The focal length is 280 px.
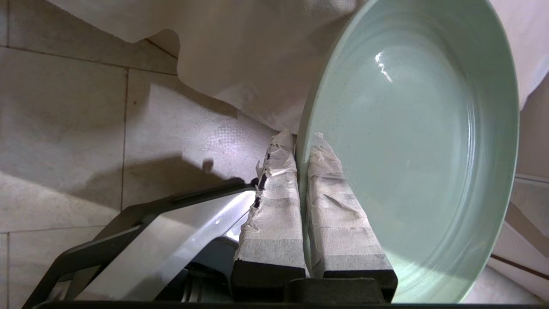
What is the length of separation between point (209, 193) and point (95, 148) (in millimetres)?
290

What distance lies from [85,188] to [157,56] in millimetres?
304

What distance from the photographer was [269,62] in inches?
11.89

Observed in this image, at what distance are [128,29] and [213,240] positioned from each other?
30.5 centimetres

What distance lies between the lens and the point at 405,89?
176mm

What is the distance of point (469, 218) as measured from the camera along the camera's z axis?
0.656 ft

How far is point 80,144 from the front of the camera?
0.540 metres

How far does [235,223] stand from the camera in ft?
1.476

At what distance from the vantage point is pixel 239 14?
0.819 ft

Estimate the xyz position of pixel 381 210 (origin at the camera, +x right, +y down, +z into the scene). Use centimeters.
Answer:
(6.8, 3.3, 18.1)

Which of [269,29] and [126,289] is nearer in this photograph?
[269,29]

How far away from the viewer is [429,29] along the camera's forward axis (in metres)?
0.168

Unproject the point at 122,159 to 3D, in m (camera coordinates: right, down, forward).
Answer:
(-0.321, 0.001, 0.580)

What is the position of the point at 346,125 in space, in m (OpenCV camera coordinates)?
(0.041, -0.019, 0.163)

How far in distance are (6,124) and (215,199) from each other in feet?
1.307

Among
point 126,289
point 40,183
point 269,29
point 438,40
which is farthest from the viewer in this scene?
point 40,183

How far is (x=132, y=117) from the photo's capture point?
0.576 meters

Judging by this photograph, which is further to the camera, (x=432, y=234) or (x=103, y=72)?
(x=103, y=72)

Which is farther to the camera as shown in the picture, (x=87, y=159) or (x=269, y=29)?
(x=87, y=159)

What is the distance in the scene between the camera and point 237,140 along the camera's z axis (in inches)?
27.37

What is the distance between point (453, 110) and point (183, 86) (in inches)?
21.51

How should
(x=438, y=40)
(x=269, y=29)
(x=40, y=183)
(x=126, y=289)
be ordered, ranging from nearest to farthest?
(x=438, y=40), (x=269, y=29), (x=126, y=289), (x=40, y=183)

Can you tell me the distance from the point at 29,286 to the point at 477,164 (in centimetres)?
74.1
